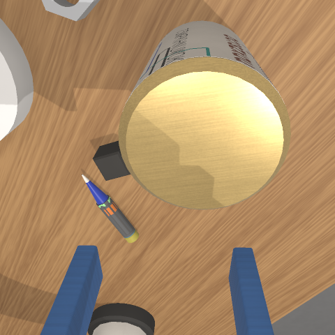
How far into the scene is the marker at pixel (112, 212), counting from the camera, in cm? ~27.8cm
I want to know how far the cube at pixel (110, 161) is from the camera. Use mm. ~233mm
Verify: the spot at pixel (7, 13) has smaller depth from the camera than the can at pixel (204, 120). No
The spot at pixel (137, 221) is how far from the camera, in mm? ~300mm
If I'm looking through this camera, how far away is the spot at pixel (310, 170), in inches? ~9.8in
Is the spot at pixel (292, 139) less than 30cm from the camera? Yes
